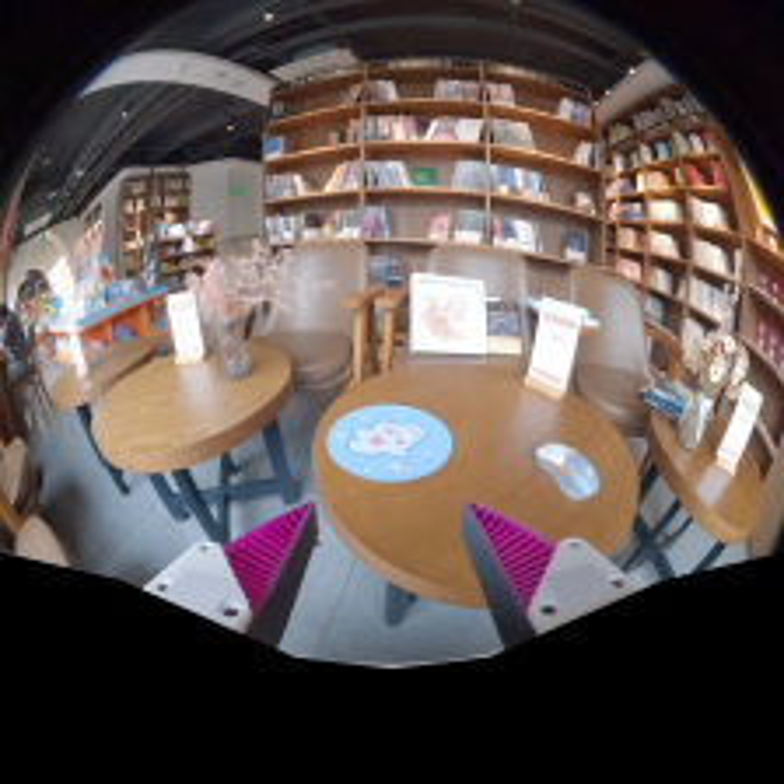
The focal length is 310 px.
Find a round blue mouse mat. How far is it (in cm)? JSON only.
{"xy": [390, 439], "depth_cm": 50.4}
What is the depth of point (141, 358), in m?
0.777
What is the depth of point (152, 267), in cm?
332.0
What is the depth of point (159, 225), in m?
3.239
